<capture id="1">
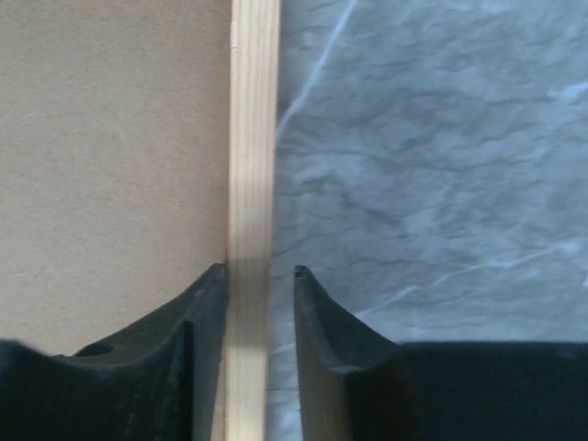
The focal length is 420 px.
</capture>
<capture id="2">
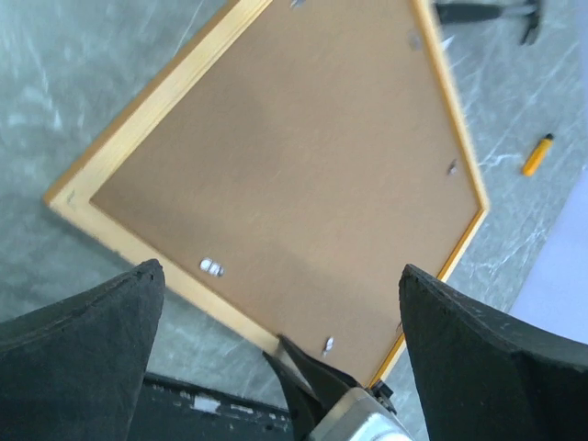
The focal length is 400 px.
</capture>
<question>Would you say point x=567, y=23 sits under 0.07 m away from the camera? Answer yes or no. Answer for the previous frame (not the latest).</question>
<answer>no</answer>
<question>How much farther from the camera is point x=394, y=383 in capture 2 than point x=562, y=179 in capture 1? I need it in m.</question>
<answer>0.384 m</answer>
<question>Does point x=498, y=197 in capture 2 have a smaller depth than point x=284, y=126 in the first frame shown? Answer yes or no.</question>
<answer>no</answer>
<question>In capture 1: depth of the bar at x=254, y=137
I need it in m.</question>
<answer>around 0.137 m</answer>
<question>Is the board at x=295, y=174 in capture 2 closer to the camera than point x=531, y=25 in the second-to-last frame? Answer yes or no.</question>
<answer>no</answer>
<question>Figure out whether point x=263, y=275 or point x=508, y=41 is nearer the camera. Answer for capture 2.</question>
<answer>point x=263, y=275</answer>
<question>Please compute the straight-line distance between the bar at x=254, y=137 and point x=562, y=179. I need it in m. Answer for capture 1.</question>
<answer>around 0.132 m</answer>
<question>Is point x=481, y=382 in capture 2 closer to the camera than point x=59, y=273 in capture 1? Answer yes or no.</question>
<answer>yes</answer>
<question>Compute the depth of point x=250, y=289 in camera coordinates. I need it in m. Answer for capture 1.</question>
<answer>around 0.146 m</answer>
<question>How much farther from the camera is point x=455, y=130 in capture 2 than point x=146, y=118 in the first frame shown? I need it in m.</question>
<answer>0.316 m</answer>
